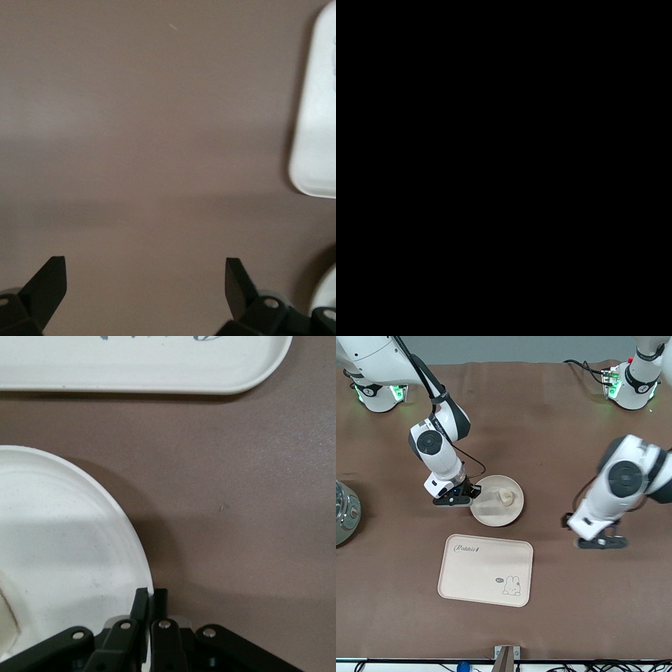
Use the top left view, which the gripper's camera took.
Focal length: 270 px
The distance from the camera to pixel (56, 48) is 31.2 cm.
From the lens, pixel (319, 206) is about 34.1 cm away.
In this image, the depth of pixel (321, 28) is roughly 30.5 cm.
By my estimate, pixel (45, 228) is 34.5 cm from the camera.
Measured in 3D, the distance from pixel (56, 48) to pixel (45, 228) is 22.1 cm.
